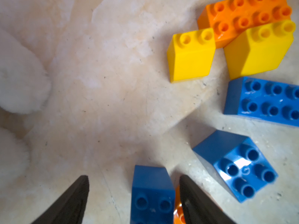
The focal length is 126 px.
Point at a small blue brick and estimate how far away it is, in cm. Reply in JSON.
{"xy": [152, 194], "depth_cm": 8.4}
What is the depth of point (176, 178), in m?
0.13
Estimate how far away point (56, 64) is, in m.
0.14
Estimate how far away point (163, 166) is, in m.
0.13
